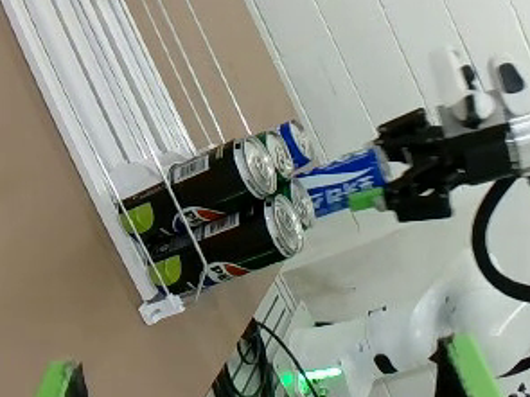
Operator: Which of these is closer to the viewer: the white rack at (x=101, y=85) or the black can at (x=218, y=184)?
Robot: The black can is closer.
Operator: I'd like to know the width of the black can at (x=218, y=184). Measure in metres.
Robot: 0.053 metres or so.
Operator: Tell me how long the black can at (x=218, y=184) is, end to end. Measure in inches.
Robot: I'd guess 5.6 inches.
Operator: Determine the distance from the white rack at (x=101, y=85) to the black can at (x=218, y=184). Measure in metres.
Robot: Just about 0.181 metres.
